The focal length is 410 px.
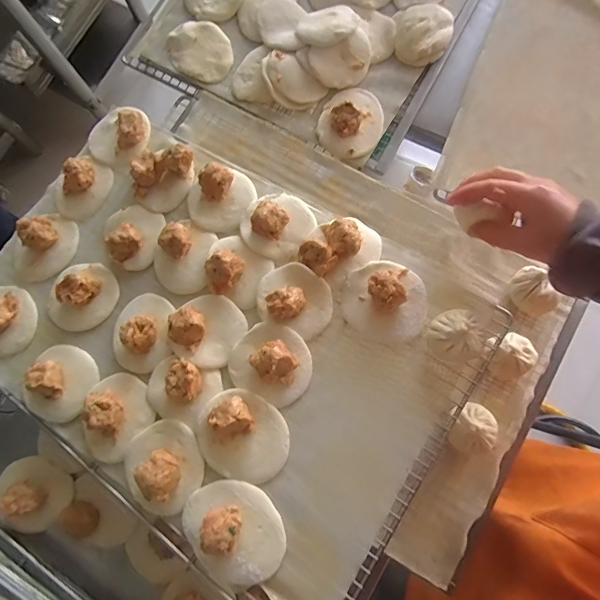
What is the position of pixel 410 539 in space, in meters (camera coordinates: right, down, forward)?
(0.123, 0.268, 0.459)

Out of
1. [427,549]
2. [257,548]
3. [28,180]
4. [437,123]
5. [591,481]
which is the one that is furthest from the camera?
[28,180]

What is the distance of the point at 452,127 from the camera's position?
572mm

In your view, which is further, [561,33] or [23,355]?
[561,33]

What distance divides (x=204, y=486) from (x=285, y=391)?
0.125m

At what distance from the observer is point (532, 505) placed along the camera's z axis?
20.09 inches

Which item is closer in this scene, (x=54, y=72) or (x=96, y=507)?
(x=96, y=507)

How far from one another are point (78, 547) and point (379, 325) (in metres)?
0.483

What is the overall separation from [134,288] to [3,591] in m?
0.346

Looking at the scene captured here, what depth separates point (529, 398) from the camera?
19.23 inches

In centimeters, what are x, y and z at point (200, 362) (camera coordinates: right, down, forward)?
(-11.1, 7.0, 45.8)

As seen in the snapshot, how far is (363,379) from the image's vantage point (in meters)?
0.444

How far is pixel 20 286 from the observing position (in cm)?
54.1

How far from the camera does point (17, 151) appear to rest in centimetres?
133.5

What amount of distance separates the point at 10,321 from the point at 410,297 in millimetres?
483

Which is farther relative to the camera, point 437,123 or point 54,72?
point 54,72

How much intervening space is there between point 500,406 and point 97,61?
4.909 feet

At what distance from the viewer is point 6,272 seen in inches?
21.78

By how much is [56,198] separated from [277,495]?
1.585 ft

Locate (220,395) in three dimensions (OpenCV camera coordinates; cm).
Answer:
(-8.6, 10.3, 44.6)

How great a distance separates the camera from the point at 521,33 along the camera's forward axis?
59.8cm

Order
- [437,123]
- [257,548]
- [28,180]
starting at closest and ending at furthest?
[257,548] < [437,123] < [28,180]

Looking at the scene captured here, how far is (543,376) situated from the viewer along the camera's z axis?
49.5 centimetres
